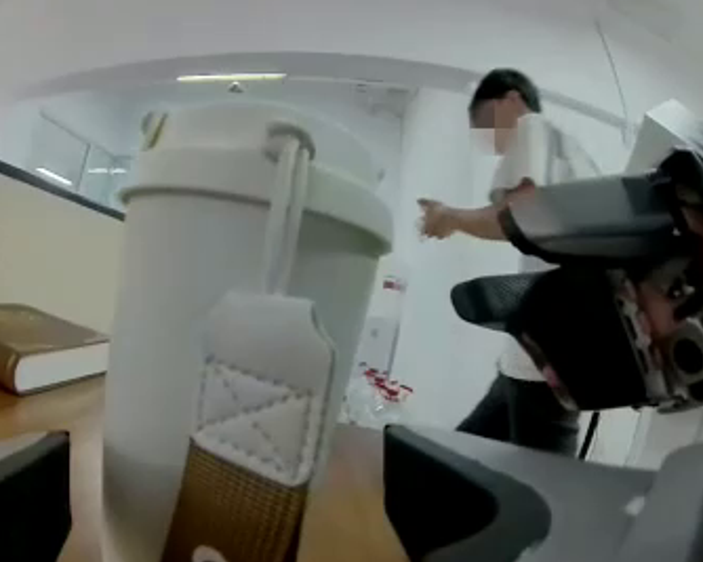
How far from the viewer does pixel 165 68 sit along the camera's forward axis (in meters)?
1.50

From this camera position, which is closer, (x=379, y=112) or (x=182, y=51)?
(x=182, y=51)

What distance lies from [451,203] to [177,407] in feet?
6.22

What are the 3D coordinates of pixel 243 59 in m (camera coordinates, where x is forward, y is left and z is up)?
(1.513, 0.531, 1.267)

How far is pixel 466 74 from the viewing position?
5.088 feet

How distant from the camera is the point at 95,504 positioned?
0.398 feet

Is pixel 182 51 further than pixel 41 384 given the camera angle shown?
Yes

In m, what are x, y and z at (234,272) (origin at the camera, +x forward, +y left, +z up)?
(0.060, 0.023, 0.002)

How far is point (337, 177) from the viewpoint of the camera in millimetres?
69

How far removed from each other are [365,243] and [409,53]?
1875mm

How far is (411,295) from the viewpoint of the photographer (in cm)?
234.2

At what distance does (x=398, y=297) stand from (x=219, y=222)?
8.230ft

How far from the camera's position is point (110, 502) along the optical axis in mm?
64

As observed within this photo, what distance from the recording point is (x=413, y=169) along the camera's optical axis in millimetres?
2747

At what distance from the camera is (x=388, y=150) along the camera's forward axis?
335.5 cm

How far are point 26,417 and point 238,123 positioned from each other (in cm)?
29.1

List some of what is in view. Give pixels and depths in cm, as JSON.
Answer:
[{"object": "bottle", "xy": [175, 356], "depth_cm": 6.0}]

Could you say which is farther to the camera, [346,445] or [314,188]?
[346,445]
